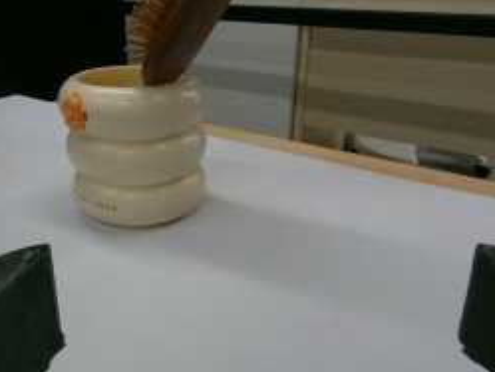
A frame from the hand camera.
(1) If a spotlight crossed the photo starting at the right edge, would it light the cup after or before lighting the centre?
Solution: after
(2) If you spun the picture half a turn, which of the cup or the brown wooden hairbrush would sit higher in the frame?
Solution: the cup
